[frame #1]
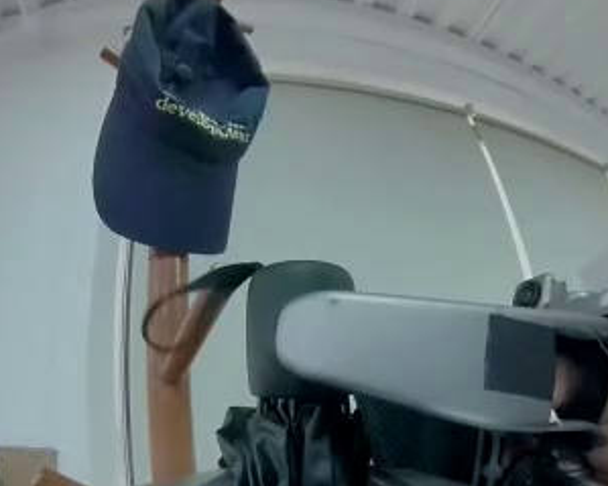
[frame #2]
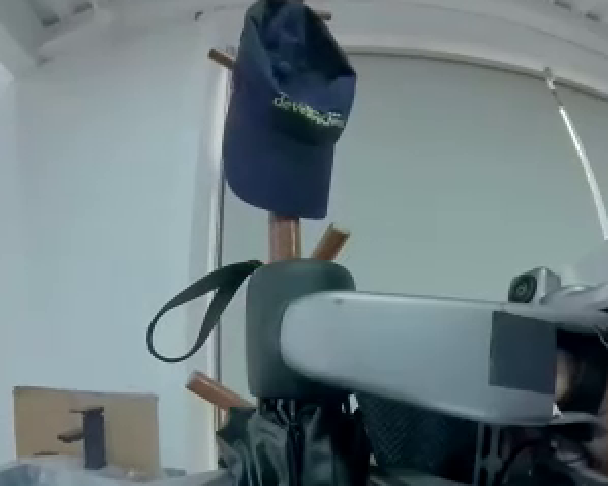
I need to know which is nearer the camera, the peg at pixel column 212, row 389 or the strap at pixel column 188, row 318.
the peg

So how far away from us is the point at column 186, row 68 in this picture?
about 4 feet

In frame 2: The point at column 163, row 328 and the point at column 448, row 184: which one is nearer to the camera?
the point at column 163, row 328

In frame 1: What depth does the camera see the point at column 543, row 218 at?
about 5 feet

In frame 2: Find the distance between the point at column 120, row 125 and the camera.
about 4 feet

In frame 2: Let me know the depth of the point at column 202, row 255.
about 3 feet

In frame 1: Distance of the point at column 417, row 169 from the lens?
about 5 feet

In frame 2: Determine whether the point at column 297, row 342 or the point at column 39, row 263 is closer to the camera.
the point at column 297, row 342

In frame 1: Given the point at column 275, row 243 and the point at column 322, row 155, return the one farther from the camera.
the point at column 322, row 155

